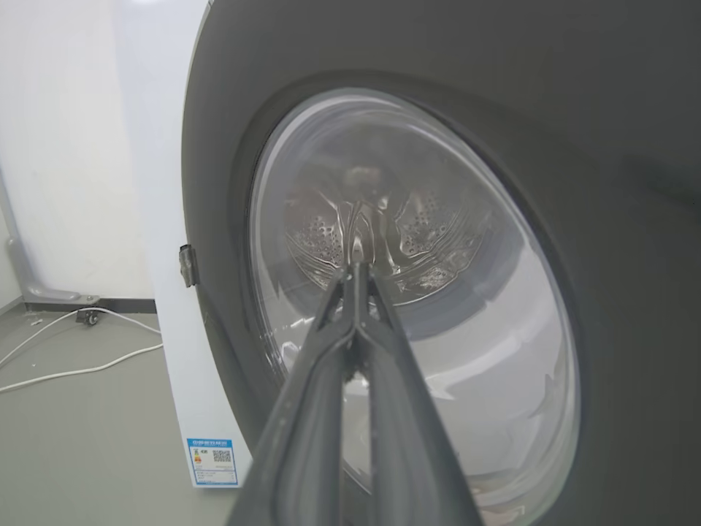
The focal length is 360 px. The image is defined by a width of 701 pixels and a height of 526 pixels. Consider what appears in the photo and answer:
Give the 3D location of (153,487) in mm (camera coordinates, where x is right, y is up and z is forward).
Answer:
(-347, -396, 642)

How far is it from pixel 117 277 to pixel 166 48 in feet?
3.053

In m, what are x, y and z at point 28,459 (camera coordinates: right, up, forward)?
(-0.613, -0.374, 0.682)

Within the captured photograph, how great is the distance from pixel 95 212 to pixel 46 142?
0.205 m

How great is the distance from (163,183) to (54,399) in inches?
29.26

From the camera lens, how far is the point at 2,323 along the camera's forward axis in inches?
40.56

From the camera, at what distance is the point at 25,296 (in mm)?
1073

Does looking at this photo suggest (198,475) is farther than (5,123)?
No

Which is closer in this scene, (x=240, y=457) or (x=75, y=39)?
(x=240, y=457)

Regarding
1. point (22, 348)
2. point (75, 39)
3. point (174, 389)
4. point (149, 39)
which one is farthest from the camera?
point (22, 348)

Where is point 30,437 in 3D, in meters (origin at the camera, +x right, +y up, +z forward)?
(-0.647, -0.354, 0.725)

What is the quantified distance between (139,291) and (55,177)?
0.379 meters

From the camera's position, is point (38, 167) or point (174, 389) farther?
point (38, 167)

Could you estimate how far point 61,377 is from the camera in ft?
2.914

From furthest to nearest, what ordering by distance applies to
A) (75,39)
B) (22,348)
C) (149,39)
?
1. (22,348)
2. (75,39)
3. (149,39)

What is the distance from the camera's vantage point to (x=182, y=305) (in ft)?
1.518

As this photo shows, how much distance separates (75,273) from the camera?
1073 millimetres

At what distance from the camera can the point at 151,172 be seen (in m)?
0.395

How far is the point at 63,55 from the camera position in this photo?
0.826m

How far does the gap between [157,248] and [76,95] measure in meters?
0.735

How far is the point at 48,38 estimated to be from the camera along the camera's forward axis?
80.9 cm

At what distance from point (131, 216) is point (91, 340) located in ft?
1.198

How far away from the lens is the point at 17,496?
61.5 centimetres
